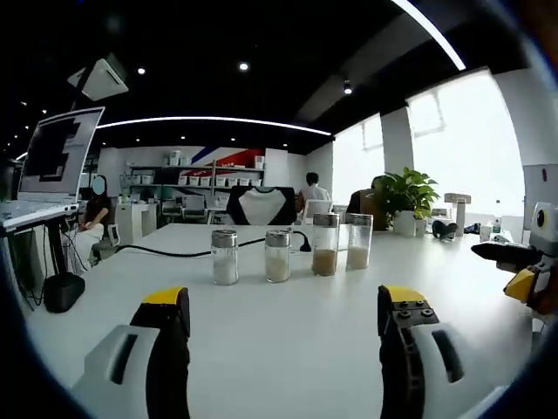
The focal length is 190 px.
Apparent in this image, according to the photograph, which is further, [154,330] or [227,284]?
[227,284]

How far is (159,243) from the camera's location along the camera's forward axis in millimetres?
462

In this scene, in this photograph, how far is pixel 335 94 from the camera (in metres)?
2.711

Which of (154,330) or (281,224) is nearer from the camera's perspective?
(154,330)

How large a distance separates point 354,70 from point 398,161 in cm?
156.1

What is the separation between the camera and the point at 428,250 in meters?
0.480

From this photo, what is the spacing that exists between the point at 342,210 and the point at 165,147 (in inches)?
200.75

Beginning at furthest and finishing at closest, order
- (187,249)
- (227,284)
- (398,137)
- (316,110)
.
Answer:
(316,110) → (398,137) → (187,249) → (227,284)

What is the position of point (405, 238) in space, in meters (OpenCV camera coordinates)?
(0.563, 0.141, 0.714)

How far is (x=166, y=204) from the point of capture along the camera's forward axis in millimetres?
3863

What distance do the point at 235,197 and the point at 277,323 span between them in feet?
3.594

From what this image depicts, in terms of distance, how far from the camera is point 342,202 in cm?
396.4

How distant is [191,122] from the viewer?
3873mm

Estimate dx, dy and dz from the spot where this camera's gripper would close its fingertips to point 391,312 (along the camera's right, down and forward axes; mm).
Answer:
(55, 0, -57)

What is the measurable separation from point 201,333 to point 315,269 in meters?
0.249

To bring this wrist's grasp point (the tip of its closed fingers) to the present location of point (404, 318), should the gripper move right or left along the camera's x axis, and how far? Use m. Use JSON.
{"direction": "right", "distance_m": 0.057}

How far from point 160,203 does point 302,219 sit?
8.722 feet

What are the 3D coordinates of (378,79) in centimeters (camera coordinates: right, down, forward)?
(145.7, -200.1, 205.2)

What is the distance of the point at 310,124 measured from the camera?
13.115 ft

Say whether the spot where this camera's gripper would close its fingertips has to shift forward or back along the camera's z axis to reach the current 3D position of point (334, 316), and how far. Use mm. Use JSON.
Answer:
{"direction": "forward", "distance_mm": 74}

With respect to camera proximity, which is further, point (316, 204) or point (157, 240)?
point (316, 204)

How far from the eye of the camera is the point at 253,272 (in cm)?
34.3

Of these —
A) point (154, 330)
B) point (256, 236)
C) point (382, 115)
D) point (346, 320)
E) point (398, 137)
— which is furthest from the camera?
point (382, 115)

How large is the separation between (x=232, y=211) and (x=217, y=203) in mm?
3389

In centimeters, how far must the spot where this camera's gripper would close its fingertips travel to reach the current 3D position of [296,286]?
18.7

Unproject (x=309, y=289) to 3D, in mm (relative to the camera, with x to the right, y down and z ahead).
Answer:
(39, 133, 281)

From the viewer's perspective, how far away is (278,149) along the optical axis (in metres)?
5.272
